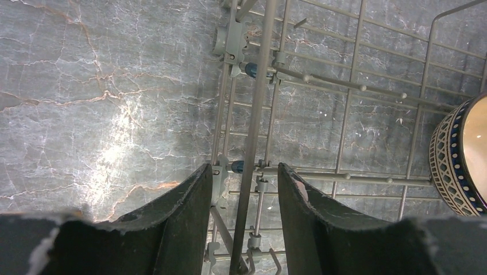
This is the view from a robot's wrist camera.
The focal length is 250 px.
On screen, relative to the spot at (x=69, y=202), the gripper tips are higher.
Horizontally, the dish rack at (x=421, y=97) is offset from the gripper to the right.
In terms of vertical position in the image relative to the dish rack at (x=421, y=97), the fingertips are further down.
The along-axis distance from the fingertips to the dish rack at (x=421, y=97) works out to 18 cm.
